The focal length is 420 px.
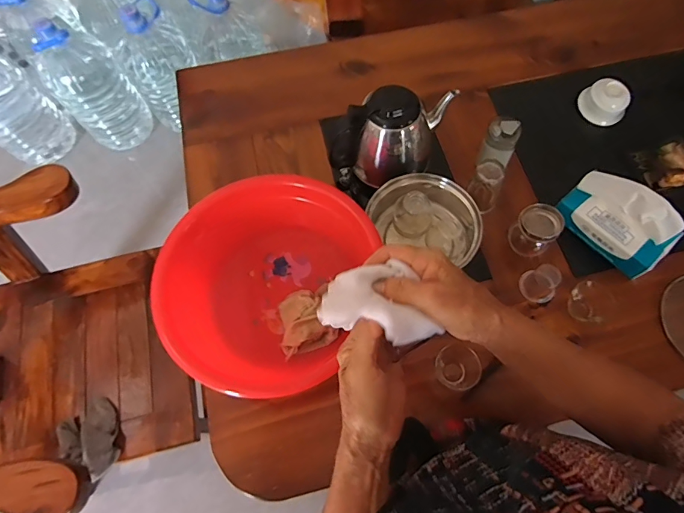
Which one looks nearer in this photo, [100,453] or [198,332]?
[198,332]

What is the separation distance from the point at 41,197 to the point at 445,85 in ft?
2.629

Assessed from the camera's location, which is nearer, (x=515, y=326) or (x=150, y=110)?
(x=515, y=326)

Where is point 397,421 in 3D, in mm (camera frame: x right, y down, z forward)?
(48, 140, 357)

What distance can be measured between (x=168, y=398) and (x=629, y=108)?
1.072 m

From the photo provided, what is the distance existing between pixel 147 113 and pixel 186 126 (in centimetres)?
96.8

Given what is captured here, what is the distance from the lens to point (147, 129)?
1.638 metres

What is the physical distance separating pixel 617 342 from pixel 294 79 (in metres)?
0.703

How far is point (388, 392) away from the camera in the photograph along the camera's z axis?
1.147 feet

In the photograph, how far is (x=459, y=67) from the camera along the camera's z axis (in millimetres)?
797

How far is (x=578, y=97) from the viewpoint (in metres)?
0.754

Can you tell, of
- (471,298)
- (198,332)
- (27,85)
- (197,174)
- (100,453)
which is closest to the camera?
(471,298)

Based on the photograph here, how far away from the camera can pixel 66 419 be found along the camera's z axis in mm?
916

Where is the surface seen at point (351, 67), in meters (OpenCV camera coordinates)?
(0.020, -0.373, 0.832)

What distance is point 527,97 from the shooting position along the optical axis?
78.0cm

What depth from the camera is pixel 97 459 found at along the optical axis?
84.1cm

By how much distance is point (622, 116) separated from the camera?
0.734 meters

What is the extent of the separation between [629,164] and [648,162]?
0.098ft

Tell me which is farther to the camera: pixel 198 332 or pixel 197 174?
pixel 197 174

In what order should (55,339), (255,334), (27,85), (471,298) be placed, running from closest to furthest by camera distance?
(471,298), (255,334), (55,339), (27,85)

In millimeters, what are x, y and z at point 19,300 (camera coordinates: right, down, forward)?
(-768, 106, 1051)

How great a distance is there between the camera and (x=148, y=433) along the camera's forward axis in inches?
35.35

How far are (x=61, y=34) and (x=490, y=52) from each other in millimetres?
1225
